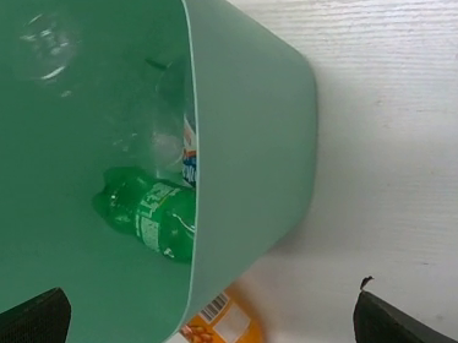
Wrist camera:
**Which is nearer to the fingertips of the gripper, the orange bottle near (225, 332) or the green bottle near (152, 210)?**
the green bottle

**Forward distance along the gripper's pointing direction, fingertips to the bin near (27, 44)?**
242 mm

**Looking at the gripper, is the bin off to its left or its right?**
left

